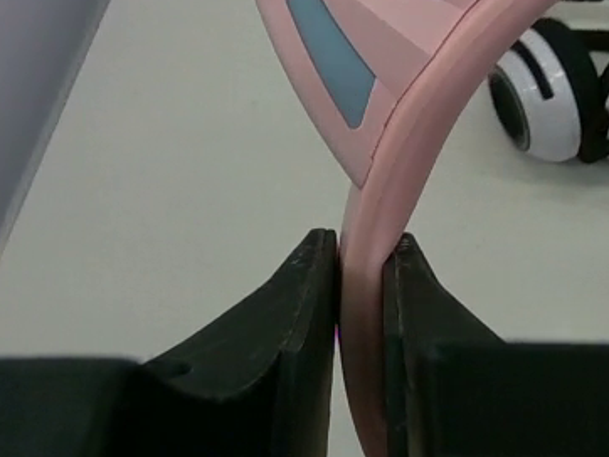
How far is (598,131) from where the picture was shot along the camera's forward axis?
0.397m

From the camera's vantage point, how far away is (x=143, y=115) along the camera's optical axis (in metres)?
0.576

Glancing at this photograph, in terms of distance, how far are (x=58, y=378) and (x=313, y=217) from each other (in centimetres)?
46.7

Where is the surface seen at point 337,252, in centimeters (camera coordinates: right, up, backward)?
(0.7, -0.5, -13.3)

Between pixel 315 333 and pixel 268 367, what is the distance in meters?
0.028

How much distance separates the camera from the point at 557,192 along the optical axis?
459 mm

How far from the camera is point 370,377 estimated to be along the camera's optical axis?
0.427 feet

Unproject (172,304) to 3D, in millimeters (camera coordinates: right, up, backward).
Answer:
(-96, -56, -509)

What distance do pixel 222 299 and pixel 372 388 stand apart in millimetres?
377

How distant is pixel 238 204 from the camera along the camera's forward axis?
52.3 cm

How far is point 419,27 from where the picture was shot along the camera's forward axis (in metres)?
0.112

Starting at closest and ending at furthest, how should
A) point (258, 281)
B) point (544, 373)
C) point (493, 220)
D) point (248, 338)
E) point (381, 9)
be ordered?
1. point (544, 373)
2. point (248, 338)
3. point (381, 9)
4. point (493, 220)
5. point (258, 281)

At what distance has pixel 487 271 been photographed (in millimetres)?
454

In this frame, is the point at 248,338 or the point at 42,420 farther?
the point at 248,338

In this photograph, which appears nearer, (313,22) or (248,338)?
(248,338)

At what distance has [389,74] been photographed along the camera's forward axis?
0.115m

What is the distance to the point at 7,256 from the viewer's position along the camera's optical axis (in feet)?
1.839

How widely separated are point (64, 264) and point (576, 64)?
0.410 meters

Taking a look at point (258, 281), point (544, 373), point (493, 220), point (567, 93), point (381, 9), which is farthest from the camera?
point (258, 281)

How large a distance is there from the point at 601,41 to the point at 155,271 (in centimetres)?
36.6

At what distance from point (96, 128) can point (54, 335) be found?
0.176m

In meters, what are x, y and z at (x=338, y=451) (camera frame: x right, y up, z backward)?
(0.024, -0.145, -0.442)

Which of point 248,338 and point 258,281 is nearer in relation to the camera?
point 248,338
